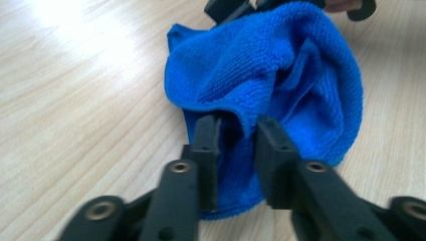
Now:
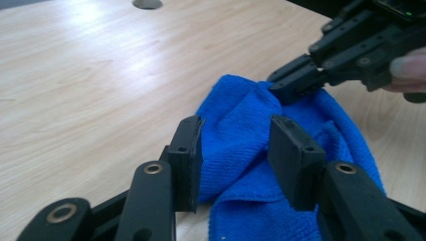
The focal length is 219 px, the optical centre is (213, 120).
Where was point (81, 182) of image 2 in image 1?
[35, 145]
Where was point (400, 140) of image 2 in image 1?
[376, 54]
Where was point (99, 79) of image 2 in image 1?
[46, 46]
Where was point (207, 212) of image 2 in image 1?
hidden
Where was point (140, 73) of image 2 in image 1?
[91, 34]
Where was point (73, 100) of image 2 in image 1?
[19, 70]
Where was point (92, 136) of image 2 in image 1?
[43, 100]
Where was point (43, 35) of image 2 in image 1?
out of view
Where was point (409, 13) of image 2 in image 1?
out of view
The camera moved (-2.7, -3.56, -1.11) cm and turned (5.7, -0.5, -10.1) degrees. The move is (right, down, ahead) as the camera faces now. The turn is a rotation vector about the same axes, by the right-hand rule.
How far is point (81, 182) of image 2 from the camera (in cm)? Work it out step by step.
Same point in image 1: (35, 145)
Lens distortion: small
Without the rotation = (35, 145) rotated by (-5.7, 0.5, 10.1) degrees = (33, 135)
Disparity in x = 33 − 81 = -48 px
Pixels from centre = 33 − 213 = -180 px
Depth = (focal length × move right − pixels from centre × move ahead) ÷ disparity = (219 × (-2.7) − (-180) × (-1.11)) ÷ (-48) = (-591.3 − 199.8) ÷ (-48) = -791.1 ÷ (-48) = 16.5 cm
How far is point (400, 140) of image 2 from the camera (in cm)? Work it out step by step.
Same point in image 1: (376, 54)
Lens distortion: small
Without the rotation = (376, 54) rotated by (-5.7, 0.5, 10.1) degrees = (383, 106)
Disparity in y = 106 − 140 = -34 px
Pixels from centre = 106 − 120 = -14 px
Depth = (focal length × move down − pixels from centre × move ahead) ÷ disparity = (219 × (-3.56) − (-14) × (-1.11)) ÷ (-34) = (-779.64 − 15.54) ÷ (-34) = -795.18 ÷ (-34) = 23.4 cm
